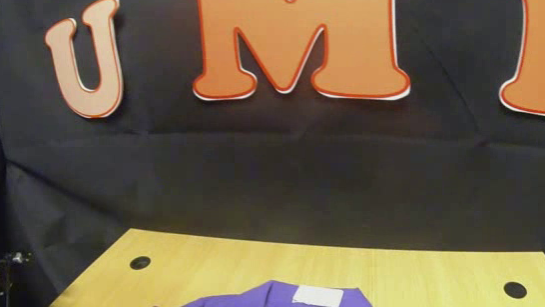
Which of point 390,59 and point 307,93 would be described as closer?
point 390,59

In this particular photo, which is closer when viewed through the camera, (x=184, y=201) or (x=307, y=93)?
(x=307, y=93)

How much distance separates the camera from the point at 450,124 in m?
0.479

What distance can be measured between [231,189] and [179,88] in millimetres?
262

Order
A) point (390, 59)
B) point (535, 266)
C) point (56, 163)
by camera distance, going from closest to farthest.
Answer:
1. point (390, 59)
2. point (535, 266)
3. point (56, 163)

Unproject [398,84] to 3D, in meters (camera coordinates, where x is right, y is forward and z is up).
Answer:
(0.193, 0.471, 0.130)

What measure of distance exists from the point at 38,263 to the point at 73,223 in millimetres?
216

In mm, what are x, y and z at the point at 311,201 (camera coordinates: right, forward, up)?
(80, 640, -109)

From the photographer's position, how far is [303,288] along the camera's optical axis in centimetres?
54.5

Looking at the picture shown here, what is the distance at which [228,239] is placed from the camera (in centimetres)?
76.7

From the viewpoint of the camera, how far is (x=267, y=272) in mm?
626

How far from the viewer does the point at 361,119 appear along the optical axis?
1.712 feet

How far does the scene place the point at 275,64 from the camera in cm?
51.3

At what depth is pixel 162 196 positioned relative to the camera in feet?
2.424

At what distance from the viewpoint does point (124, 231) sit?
0.848 m

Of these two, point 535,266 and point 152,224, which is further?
point 152,224

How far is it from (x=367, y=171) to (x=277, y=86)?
0.776 feet

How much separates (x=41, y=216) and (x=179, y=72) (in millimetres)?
708

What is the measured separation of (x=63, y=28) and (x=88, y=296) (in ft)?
2.252

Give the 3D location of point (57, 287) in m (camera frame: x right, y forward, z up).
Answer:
(-0.752, 0.822, -0.459)

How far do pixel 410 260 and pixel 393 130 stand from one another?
341 millimetres

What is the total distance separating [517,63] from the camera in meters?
0.385

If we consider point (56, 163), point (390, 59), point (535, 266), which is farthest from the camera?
point (56, 163)
